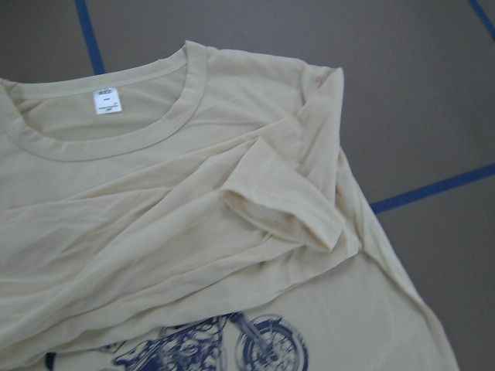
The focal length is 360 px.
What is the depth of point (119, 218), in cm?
28.7
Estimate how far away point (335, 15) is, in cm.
36.8
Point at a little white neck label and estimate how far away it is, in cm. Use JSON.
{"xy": [107, 102], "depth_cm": 31.8}
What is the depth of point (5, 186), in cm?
28.8
